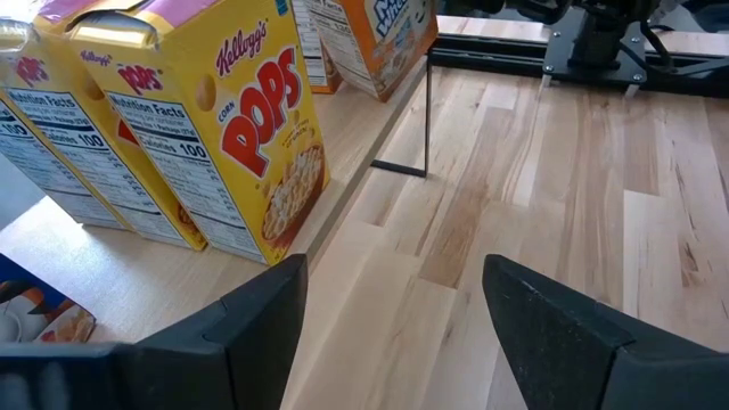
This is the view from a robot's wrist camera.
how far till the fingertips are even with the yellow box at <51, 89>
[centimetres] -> About 4.2 cm, forward only.
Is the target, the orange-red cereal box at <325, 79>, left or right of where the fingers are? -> Left, as far as I can tell.
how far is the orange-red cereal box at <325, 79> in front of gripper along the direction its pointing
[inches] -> That'd be 8.1 in.
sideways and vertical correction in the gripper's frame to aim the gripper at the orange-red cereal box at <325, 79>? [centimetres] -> Go 4.3 cm to the left and 5.2 cm up.
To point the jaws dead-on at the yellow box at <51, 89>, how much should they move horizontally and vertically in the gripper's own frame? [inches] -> The alignment correction needed for the yellow box at <51, 89> in the gripper's frame is 4.9 in to the left and 2.0 in up.
